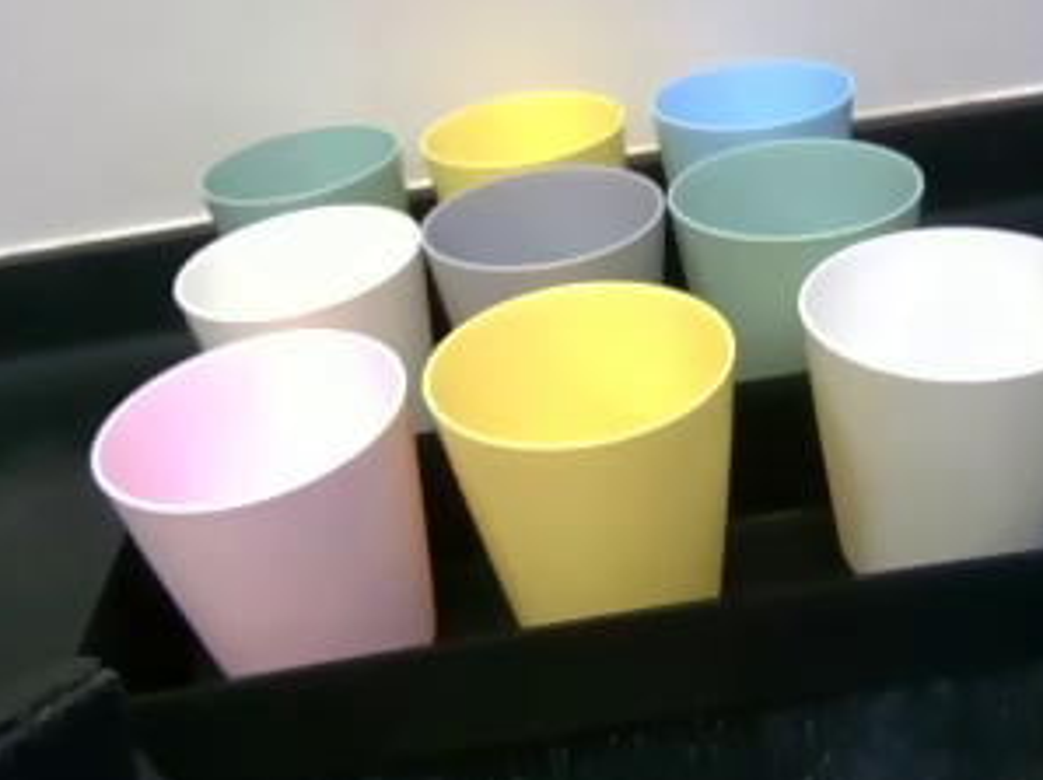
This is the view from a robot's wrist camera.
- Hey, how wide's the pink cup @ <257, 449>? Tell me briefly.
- In reality, the pink cup @ <257, 449> is 6.4 cm wide.
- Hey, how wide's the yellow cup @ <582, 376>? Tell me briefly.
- In reality, the yellow cup @ <582, 376> is 6.2 cm wide.
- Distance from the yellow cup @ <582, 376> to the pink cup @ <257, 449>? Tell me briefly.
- The pink cup @ <257, 449> and the yellow cup @ <582, 376> sit about 8.8 cm from each other.
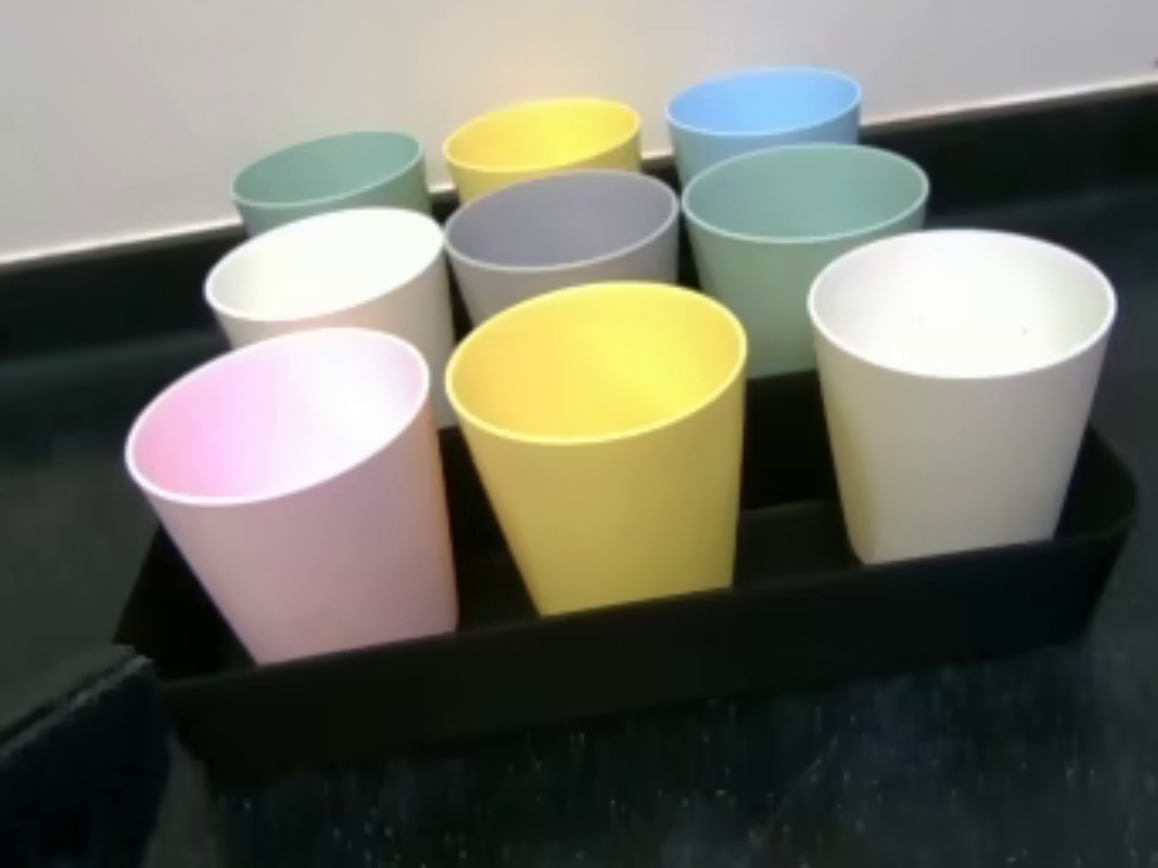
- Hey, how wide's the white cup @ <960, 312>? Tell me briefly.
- In reality, the white cup @ <960, 312> is 6.4 cm wide.
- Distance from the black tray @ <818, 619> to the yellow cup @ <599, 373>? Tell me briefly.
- The yellow cup @ <599, 373> and the black tray @ <818, 619> sit about 8.8 cm from each other.
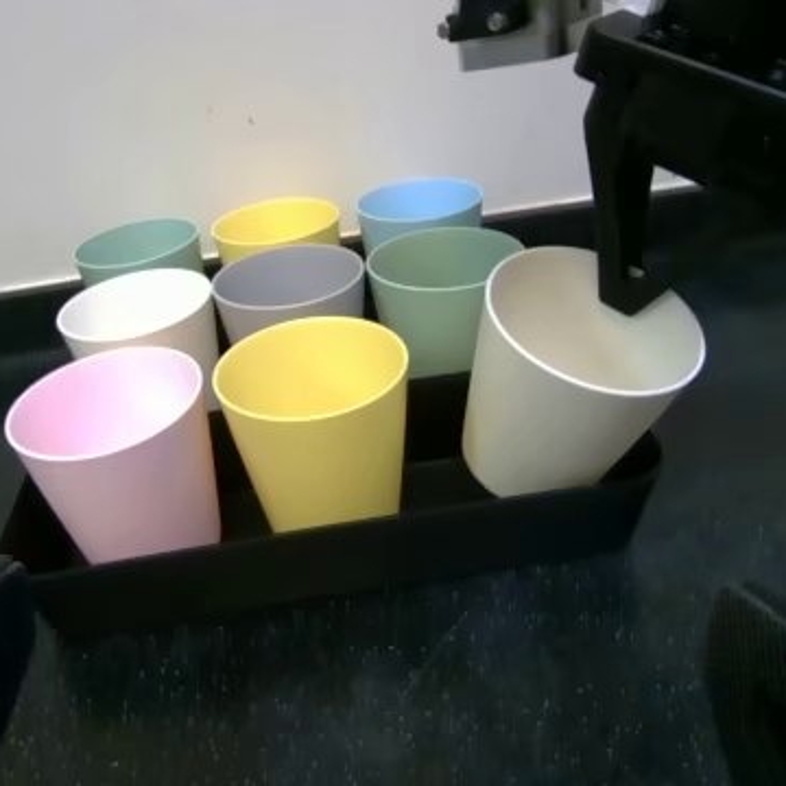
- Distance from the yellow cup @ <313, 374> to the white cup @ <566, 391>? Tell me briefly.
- The white cup @ <566, 391> and the yellow cup @ <313, 374> sit about 10.9 cm from each other.
